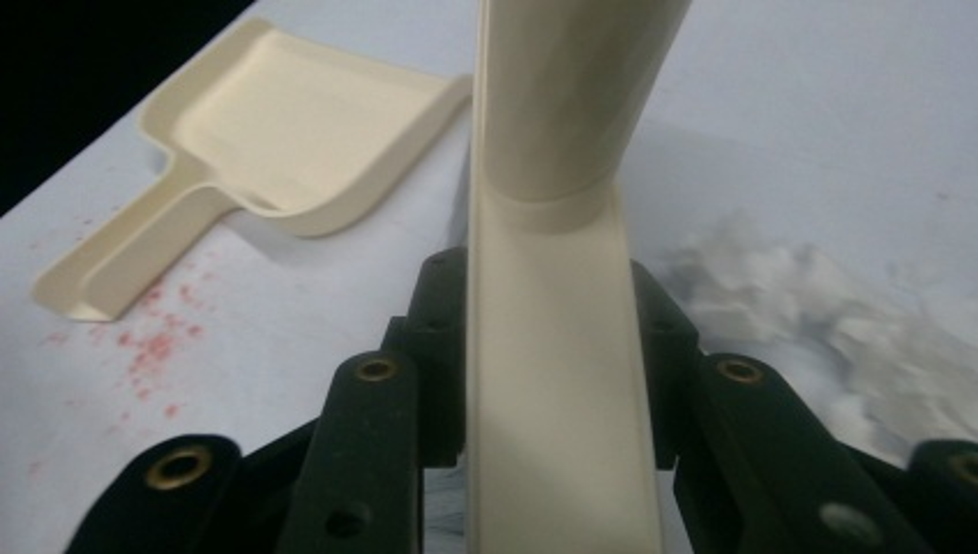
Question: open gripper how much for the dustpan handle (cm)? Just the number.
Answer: 3.0

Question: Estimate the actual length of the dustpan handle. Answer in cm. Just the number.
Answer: 8.1

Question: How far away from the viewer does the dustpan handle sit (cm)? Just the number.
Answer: 20.0

